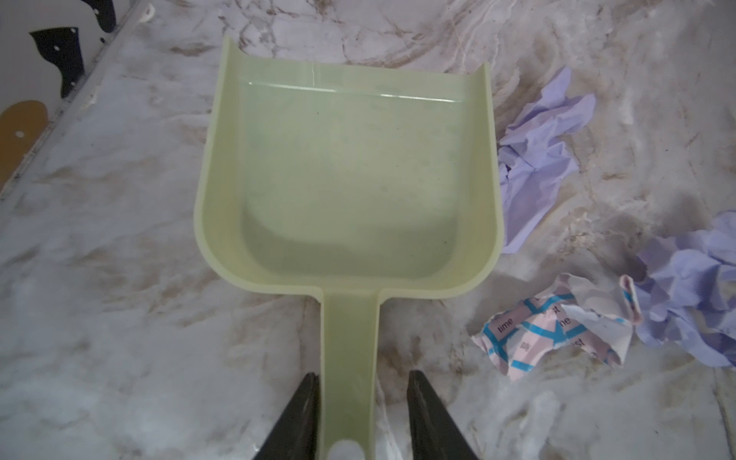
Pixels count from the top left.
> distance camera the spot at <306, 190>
Around 123 mm.
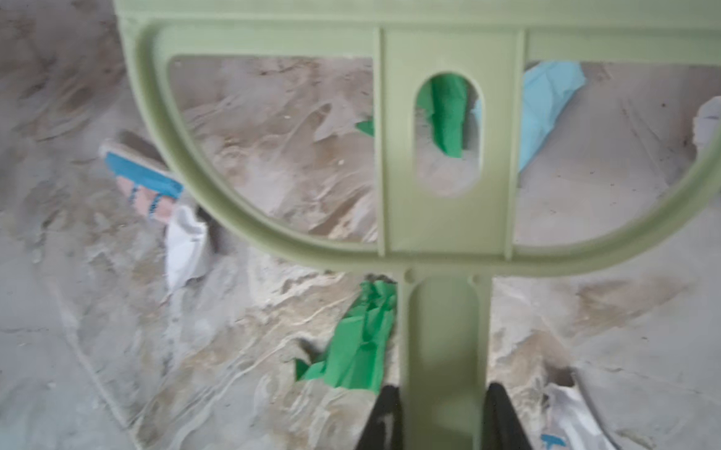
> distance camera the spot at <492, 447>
Around 79 mm.
